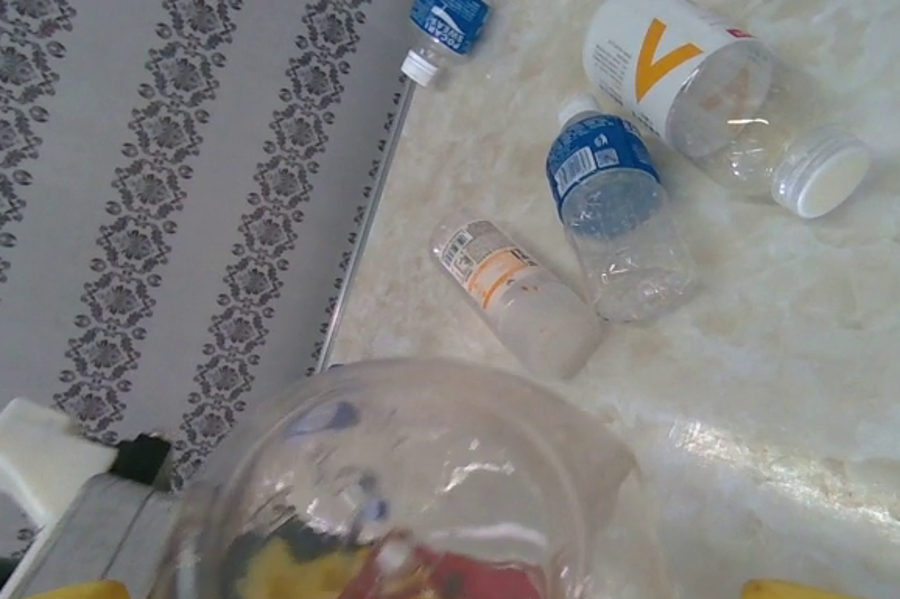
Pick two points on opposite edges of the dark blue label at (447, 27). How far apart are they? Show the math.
Actual size ≈ 5.9 cm
Endpoints: (419, 27), (483, 27)
Size in the image = 483 - 419 = 64 px
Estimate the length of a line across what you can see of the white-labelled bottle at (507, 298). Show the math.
Actual size ≈ 5.3 cm
Endpoints: (485, 321), (541, 265)
Size in the image = √((541 - 485)² + (321 - 265)²) = 79 px
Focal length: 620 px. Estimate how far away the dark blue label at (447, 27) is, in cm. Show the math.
Depth = focal length · actual size / size in the image = 620 · 5.9 / 64 = 57.2 cm
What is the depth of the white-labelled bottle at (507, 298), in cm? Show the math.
Depth = focal length · actual size / size in the image = 620 · 5.3 / 79 = 41.6 cm
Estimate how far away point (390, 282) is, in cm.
62.1
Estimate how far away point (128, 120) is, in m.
0.597
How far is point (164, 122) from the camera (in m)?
0.616
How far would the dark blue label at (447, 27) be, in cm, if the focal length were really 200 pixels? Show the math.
Depth = focal length · actual size / size in the image = 200 · 5.9 / 64 = 18.4 cm
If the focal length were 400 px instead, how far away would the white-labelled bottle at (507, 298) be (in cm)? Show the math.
Depth = focal length · actual size / size in the image = 400 · 5.3 / 79 = 26.8 cm
